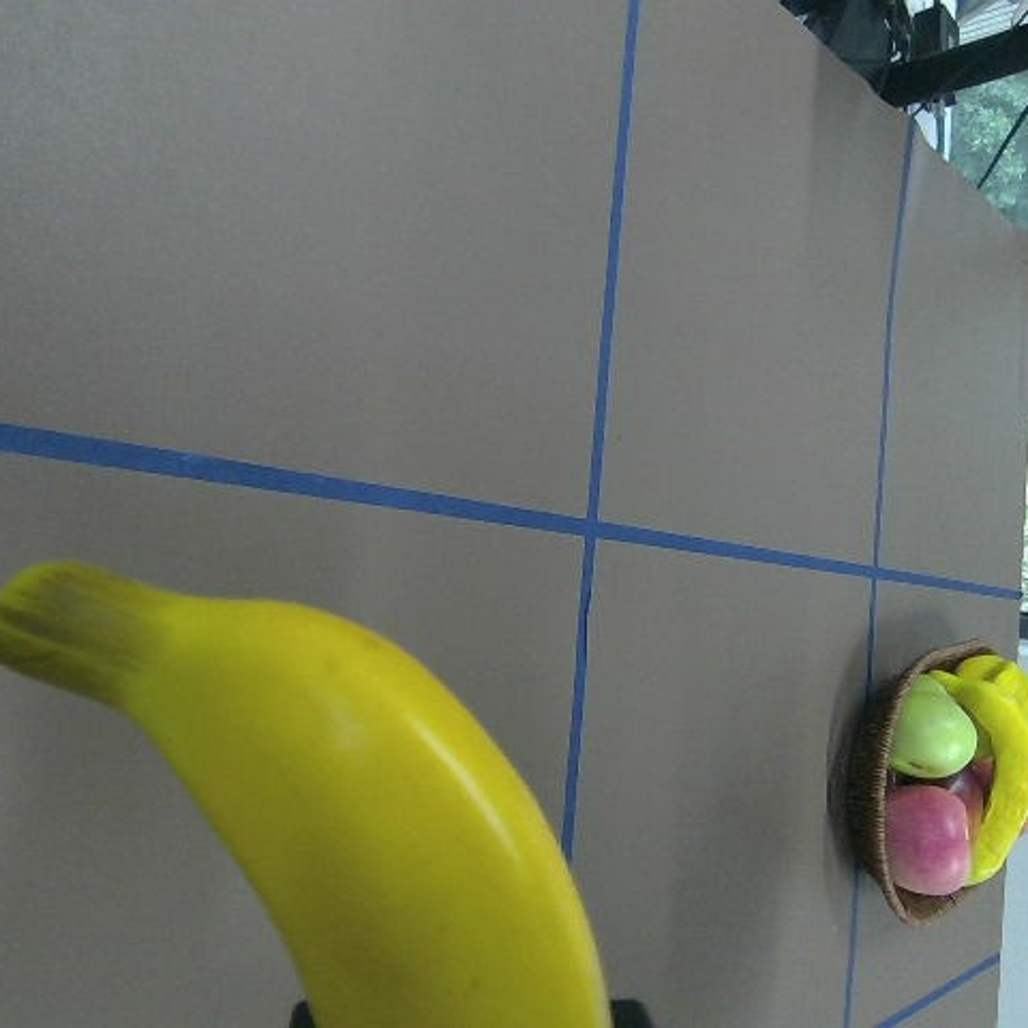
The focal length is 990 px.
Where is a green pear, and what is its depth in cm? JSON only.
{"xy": [934, 733], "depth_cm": 77.6}
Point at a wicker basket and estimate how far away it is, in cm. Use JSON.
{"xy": [866, 787], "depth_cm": 78.2}
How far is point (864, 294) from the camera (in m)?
0.821
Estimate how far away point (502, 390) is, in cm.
52.4
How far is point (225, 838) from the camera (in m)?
0.134
